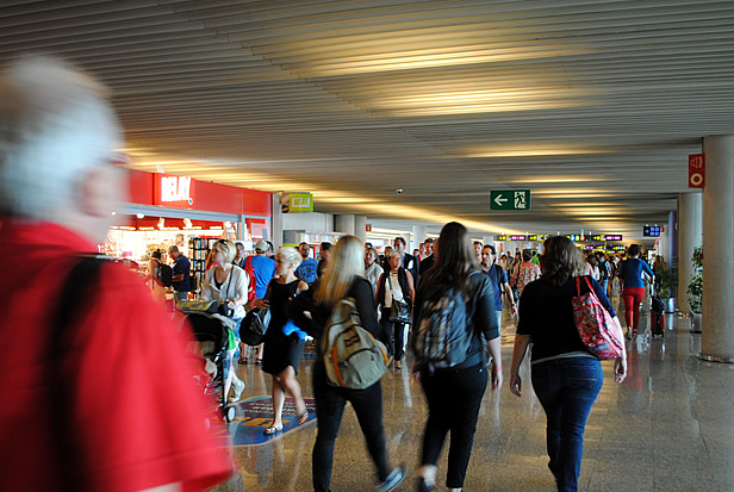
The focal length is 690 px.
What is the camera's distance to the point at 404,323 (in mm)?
10526

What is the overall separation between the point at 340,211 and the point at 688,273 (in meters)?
16.6

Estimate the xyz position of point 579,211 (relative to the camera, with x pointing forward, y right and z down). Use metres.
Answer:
(30.99, 9.51, -1.53)

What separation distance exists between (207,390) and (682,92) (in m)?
6.74

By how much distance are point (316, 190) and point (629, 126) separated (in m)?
12.5

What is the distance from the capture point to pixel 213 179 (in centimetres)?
1831

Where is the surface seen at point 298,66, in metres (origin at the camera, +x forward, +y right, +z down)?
(7.70, -0.76, -2.00)

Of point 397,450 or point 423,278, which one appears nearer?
point 423,278

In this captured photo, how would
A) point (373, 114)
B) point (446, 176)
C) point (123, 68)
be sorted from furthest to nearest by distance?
point (446, 176) > point (373, 114) > point (123, 68)

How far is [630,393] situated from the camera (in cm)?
834

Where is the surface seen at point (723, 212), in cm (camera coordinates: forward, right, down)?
(1107, 568, -53)

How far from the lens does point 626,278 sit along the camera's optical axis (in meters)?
13.7

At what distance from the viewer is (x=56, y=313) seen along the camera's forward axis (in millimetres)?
937

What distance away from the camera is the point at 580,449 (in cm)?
433

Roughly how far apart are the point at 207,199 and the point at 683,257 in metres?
13.8

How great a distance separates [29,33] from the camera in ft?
21.5

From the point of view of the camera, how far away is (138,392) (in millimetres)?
931

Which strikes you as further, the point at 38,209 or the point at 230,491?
the point at 230,491

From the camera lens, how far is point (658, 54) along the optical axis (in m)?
7.10

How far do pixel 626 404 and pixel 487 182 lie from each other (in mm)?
12392

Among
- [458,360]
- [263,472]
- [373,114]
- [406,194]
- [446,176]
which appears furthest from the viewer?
[406,194]

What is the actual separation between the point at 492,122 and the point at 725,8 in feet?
16.5

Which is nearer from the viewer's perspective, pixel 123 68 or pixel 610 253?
pixel 123 68
